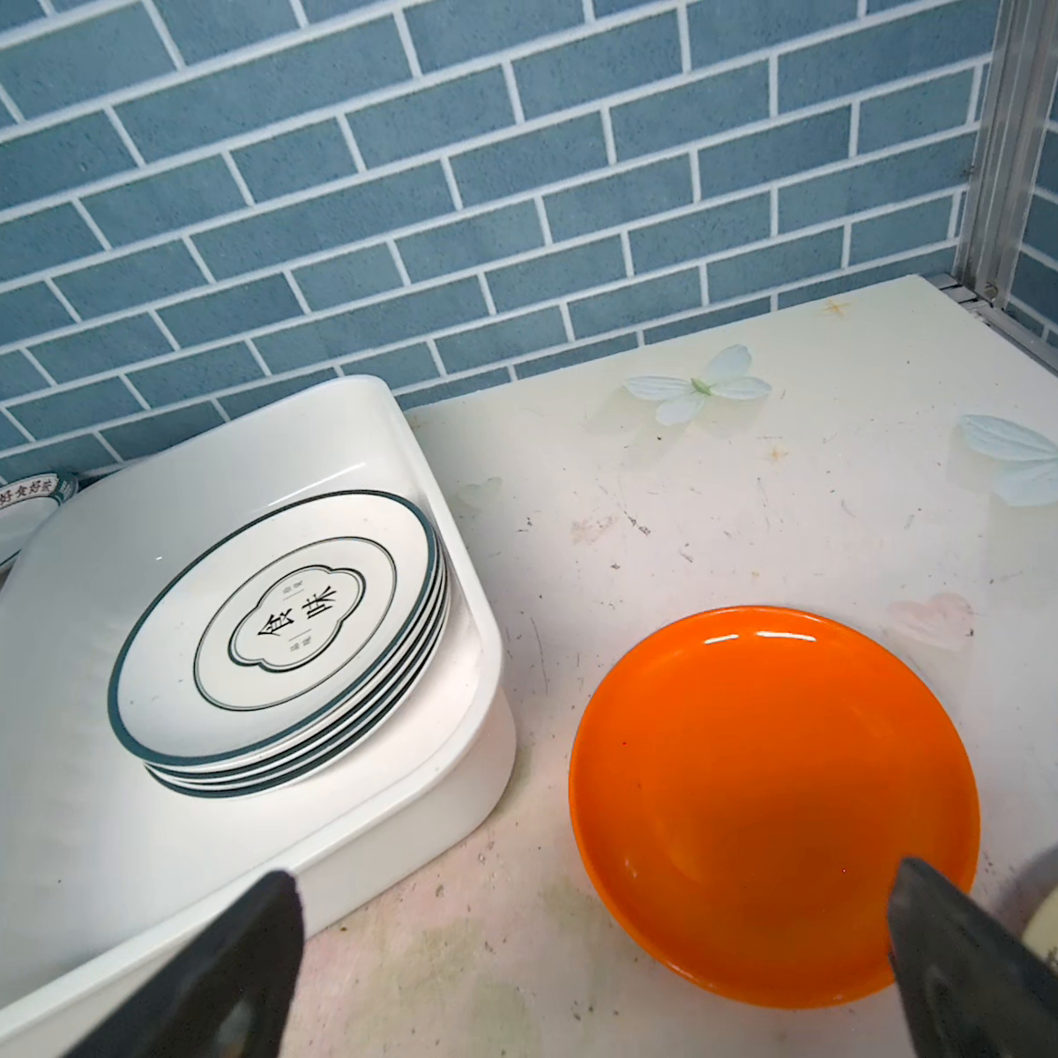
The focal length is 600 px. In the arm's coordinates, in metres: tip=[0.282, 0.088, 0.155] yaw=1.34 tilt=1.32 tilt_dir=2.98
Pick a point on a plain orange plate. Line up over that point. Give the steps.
Plain orange plate: pixel (767, 796)
Spot straight below the gripper: below the picture
Offset right in the picture ≈ 0.042 m
Offset up in the picture ≈ 0.082 m
Picture right, in the arm's axes = (cos(yaw), sin(yaw)) = (cos(1.34), sin(1.34)) = (0.229, 0.973)
Picture up, in the arm's axes = (-sin(yaw), cos(yaw)) = (-0.973, 0.229)
Move = offset right * picture right + offset up * picture up = 0.042 * (0.229, 0.973) + 0.082 * (-0.973, 0.229) = (-0.070, 0.060) m
Goal = tip + move = (0.282, 0.088) + (-0.070, 0.060) = (0.212, 0.148) m
Length of the move = sqrt((-0.070)^2 + 0.060^2) = 0.092 m
Lined up to begin with (within 0.02 m)? 0.092 >= 0.02, so no
